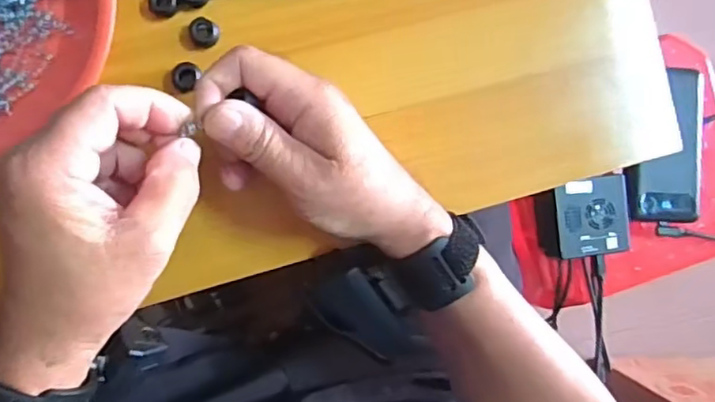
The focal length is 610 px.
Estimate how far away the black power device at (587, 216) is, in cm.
61.5
